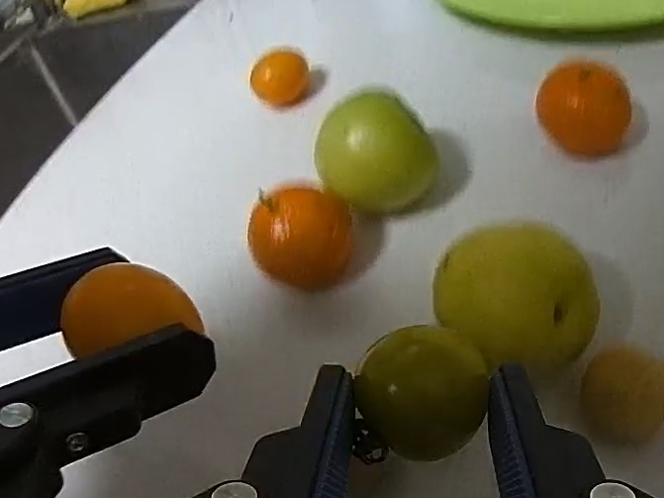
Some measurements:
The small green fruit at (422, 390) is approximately three centimetres in width.
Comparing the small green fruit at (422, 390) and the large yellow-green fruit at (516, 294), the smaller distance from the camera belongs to the small green fruit.
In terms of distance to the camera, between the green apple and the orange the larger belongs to the green apple.
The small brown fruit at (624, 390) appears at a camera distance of sixteen centimetres.
